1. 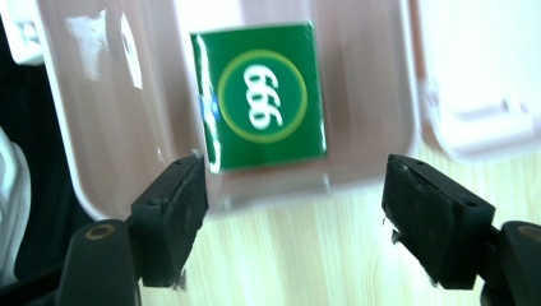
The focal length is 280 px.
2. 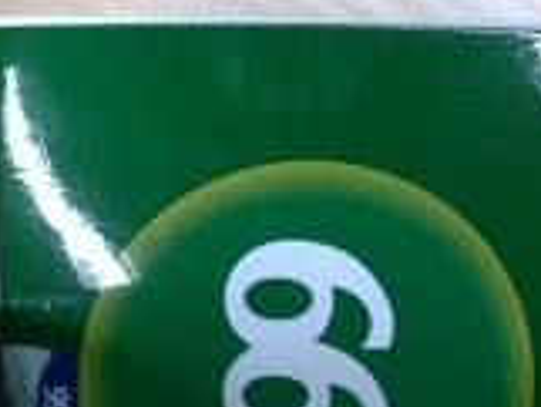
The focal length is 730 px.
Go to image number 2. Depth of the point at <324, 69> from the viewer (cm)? Approx. 8.4cm
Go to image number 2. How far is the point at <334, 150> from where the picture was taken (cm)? Approx. 8.5cm
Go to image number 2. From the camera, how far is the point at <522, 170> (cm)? Approx. 8.5cm
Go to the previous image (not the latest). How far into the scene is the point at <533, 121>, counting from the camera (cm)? Approx. 27.4cm
